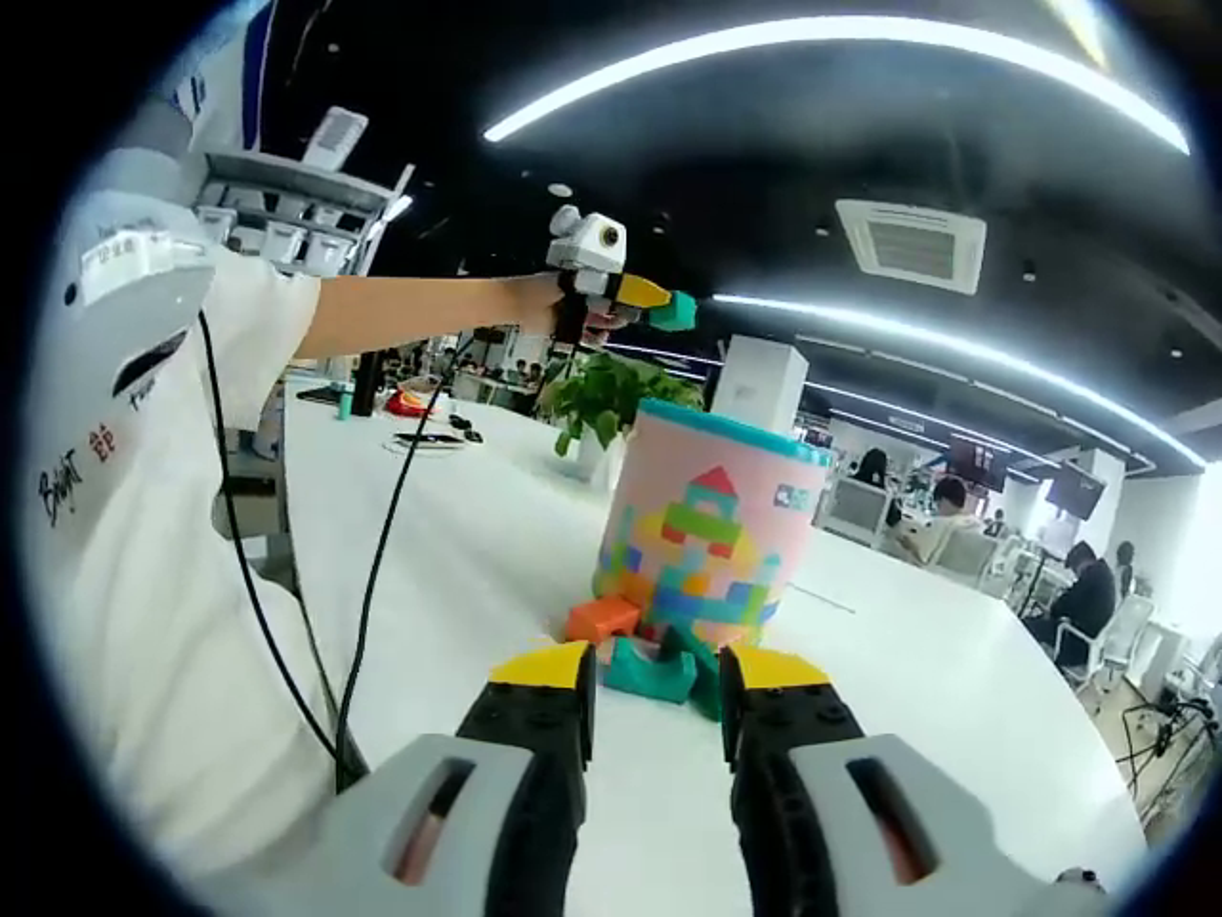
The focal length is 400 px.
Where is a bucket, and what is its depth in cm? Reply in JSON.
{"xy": [715, 501], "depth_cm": 31.1}
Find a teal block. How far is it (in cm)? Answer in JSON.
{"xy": [663, 679], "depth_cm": 25.5}
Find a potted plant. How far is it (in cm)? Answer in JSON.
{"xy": [596, 402], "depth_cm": 79.4}
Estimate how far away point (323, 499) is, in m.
0.368
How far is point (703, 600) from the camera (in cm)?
32.1
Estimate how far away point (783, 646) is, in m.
0.371
